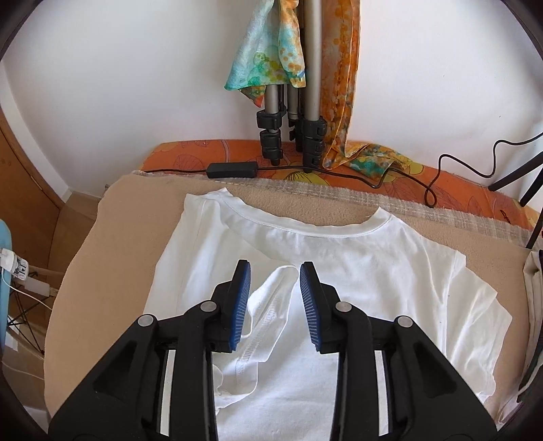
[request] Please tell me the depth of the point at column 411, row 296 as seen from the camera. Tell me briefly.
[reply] From the lens, the point at column 411, row 296 is about 140 mm away.
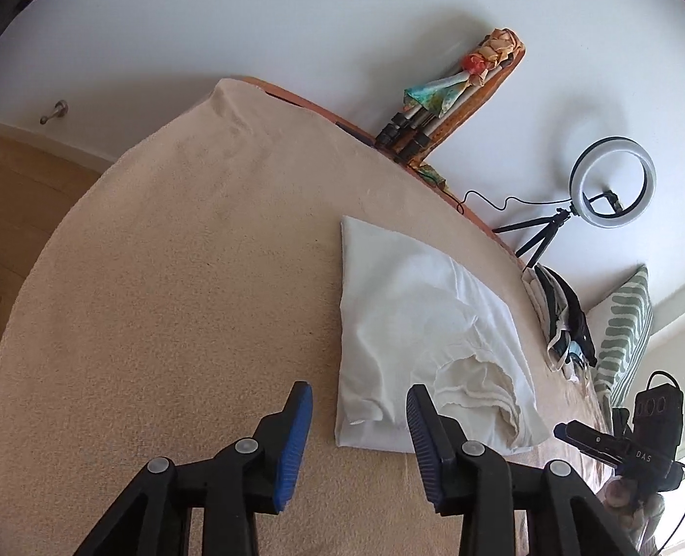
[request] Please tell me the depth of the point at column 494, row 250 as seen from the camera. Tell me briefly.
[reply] From the lens, the point at column 494, row 250 is about 551 mm away.
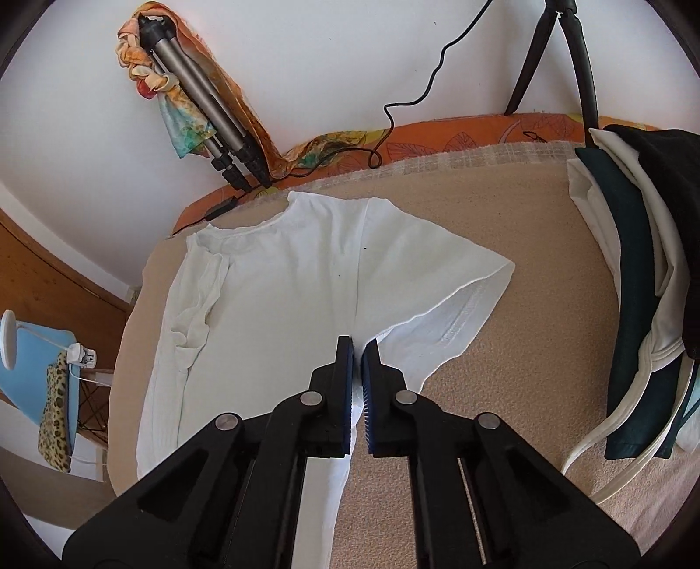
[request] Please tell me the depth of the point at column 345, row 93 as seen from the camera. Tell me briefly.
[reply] From the lens, the point at column 345, row 93 is about 265 mm away.
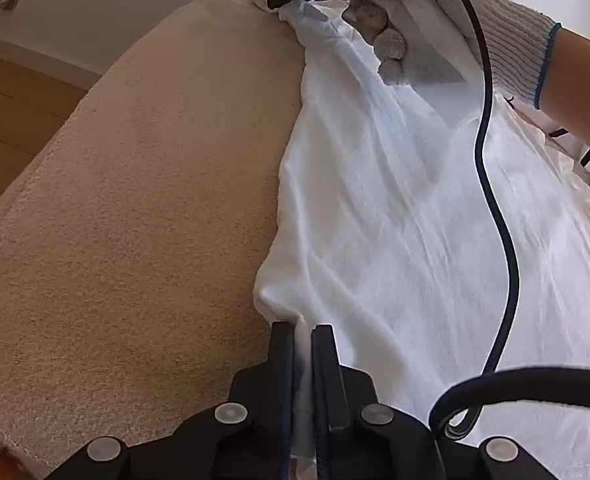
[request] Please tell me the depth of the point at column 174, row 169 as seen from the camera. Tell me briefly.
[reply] From the lens, the point at column 174, row 169 is about 170 mm away.
